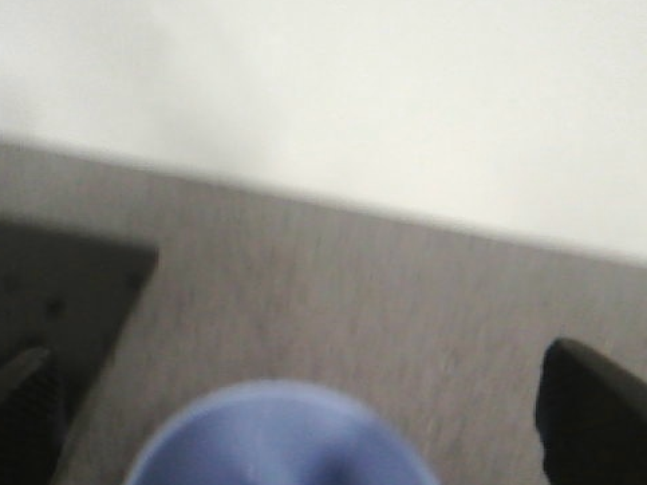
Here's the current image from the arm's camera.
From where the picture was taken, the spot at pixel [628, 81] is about 45.1 cm away.
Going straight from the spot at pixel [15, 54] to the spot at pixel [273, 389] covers 37.0 cm.
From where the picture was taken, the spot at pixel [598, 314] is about 44.0 cm away.
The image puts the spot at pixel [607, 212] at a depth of 51.0 cm.
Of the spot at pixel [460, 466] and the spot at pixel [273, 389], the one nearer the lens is the spot at pixel [273, 389].
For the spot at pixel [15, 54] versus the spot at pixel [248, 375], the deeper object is the spot at pixel [15, 54].
